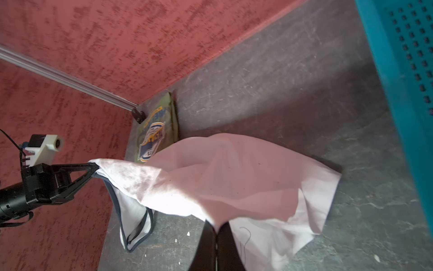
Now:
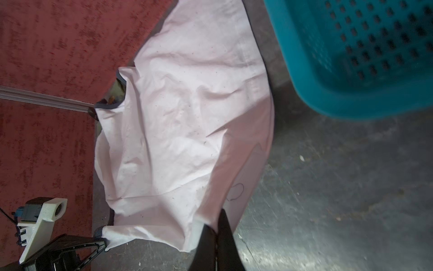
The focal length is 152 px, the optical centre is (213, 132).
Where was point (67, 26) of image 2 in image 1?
[142, 42]
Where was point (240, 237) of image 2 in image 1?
out of view
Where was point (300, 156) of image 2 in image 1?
[375, 255]
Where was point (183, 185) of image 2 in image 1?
hidden
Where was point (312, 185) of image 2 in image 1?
out of view
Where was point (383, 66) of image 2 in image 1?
out of view
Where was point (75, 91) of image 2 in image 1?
[125, 90]
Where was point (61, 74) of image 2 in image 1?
[120, 76]
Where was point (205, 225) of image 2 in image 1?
on the gripper
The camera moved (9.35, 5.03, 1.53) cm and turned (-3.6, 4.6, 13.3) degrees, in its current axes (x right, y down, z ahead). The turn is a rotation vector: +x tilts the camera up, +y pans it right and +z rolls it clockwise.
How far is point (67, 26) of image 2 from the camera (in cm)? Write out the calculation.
Same point in image 1: (142, 42)
Lens distortion: small, but non-square pixels can throw off triangulation
Depth by eye ≈ 43.4 cm
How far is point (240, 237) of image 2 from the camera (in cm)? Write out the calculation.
Same point in image 1: out of view, so can't triangulate
Depth by eye ≈ 22.2 cm
